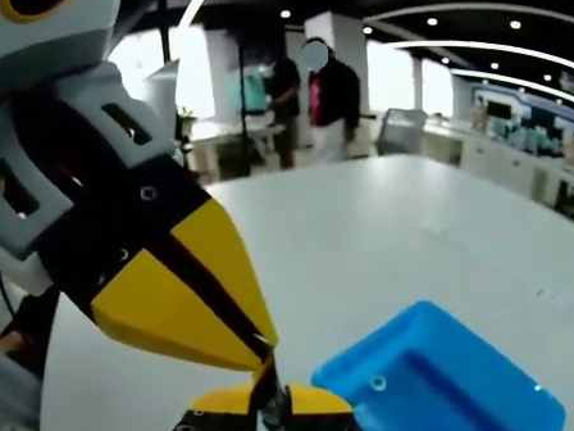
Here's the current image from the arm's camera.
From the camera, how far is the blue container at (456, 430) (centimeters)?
Approx. 13.0 cm
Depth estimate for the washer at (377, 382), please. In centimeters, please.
Approx. 18.7 cm
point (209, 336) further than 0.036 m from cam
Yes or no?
Yes
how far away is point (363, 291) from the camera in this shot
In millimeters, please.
Approx. 304 mm
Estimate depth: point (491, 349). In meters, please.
Approx. 0.144 m
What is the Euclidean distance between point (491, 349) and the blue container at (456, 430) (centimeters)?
Approx. 7.1 cm
